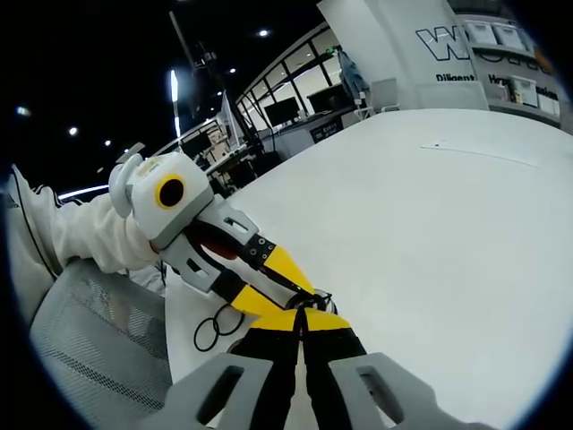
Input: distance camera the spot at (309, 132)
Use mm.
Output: Roughly 1986 mm.
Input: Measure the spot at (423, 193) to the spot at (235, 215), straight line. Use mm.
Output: About 231 mm apart.
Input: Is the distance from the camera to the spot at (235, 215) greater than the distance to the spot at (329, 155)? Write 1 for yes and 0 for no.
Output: 0
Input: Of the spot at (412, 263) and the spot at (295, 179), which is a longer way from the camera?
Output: The spot at (295, 179), by depth.
